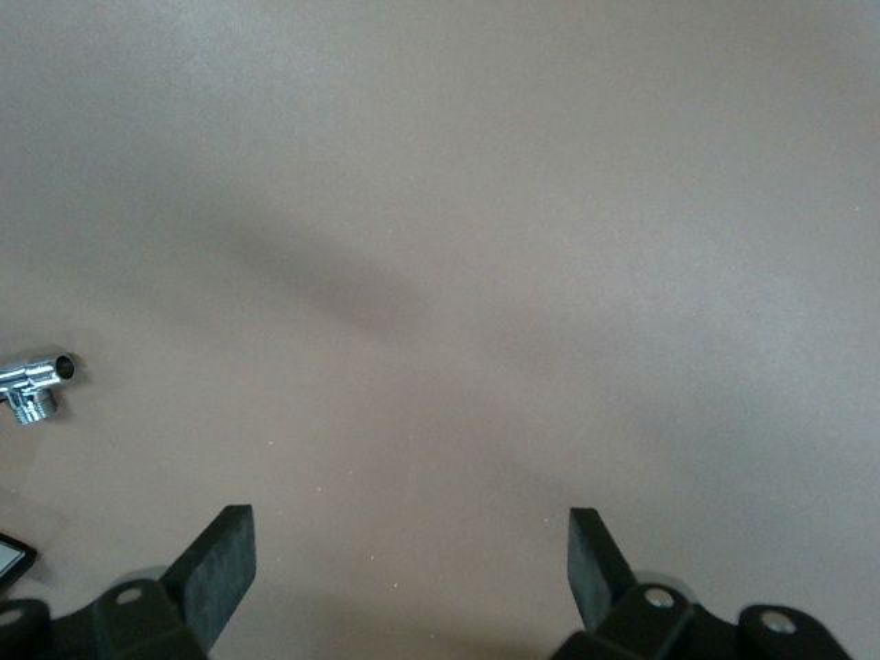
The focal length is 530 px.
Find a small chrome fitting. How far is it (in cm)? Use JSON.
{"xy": [25, 381], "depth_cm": 30.4}
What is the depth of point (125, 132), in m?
0.286
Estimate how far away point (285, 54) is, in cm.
27.6
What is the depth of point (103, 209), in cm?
29.7
